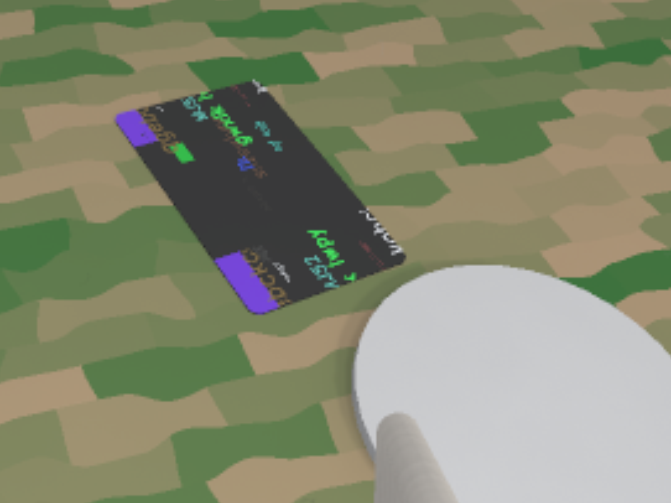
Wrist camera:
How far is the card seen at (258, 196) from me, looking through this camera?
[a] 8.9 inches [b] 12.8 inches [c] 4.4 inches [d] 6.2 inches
b
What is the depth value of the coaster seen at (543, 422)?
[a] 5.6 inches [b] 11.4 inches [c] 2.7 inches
b
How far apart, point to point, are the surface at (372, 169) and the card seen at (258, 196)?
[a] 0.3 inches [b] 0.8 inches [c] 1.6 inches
c
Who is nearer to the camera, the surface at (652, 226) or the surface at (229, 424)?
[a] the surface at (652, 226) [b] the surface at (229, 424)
b
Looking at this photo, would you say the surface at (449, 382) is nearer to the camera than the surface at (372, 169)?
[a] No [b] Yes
b
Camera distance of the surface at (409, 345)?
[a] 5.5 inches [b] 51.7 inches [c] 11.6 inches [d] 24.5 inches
c
